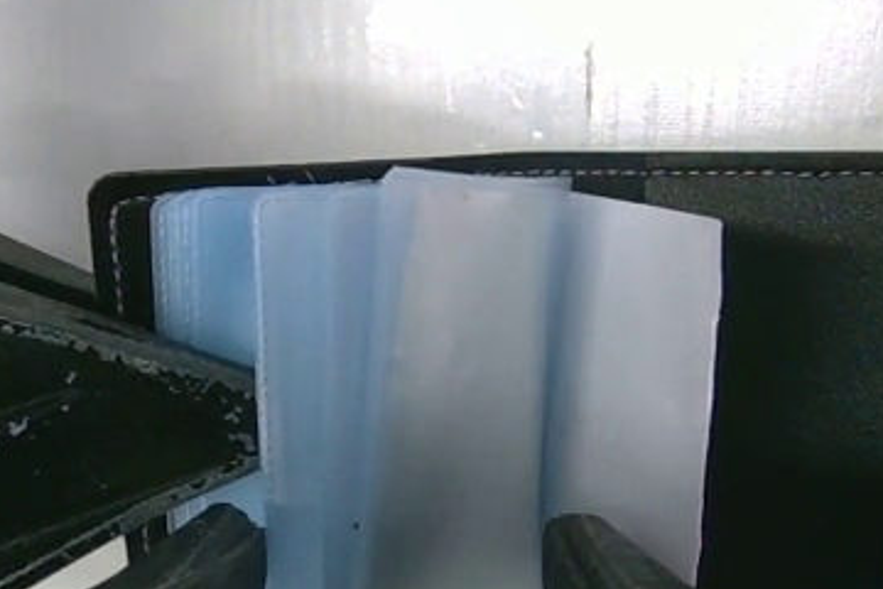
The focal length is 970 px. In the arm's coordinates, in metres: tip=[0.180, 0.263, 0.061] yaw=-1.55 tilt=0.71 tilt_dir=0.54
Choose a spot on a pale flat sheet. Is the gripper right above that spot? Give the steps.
Pale flat sheet: at (643, 384)
Going straight down, the gripper lands at: (402, 533)
Error right in the picture ~ 0.031 m
Error up in the picture ~ 0.020 m
Picture right, in the arm's axes = (cos(yaw), sin(yaw)) = (cos(-1.55), sin(-1.55)) = (0.021, -1.000)
Picture up, in the arm's axes = (-sin(yaw), cos(yaw)) = (1.000, 0.021)
Move = error right * picture right + error up * picture up = 0.031 * (0.021, -1.000) + 0.020 * (1.000, 0.021) = (0.021, -0.031) m
Goal = tip + move = (0.180, 0.263) + (0.021, -0.031) = (0.201, 0.232) m
Length of the move = sqrt(0.021**2 + (-0.031)**2) = 0.037 m
Lined up (within 0.02 m)? 0.037 >= 0.02, so no
